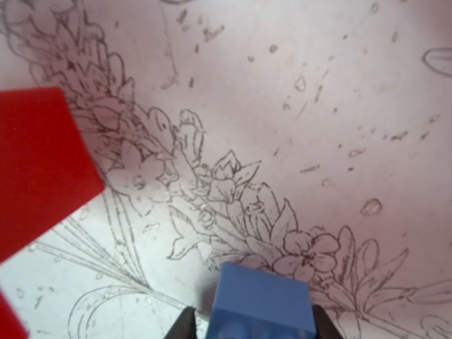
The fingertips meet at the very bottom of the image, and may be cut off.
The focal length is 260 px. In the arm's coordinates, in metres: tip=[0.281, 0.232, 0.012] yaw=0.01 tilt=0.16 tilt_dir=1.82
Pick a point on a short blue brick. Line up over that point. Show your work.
Short blue brick: at (260, 337)
Where the gripper would land: (254, 323)
Offset right in the picture ~ 0.002 m
Offset up in the picture ~ 0.014 m (as if seen from straight overhead; perspective puts the point's pixel below the landing spot)
Picture right, in the arm's axes = (cos(yaw), sin(yaw)) = (cos(0.01), sin(0.01)) = (1.000, 0.010)
Picture up, in the arm's axes = (-sin(yaw), cos(yaw)) = (-0.010, 1.000)
Move = offset right * picture right + offset up * picture up = 0.002 * (1.000, 0.010) + 0.014 * (-0.010, 1.000) = (0.002, 0.014) m
New position = tip + move = (0.281, 0.232) + (0.002, 0.014) = (0.283, 0.246) m
Distance to move = sqrt(0.002**2 + 0.014**2) = 0.014 m
Lined up to begin with (within 0.02 m)? 0.014 < 0.02, so yes
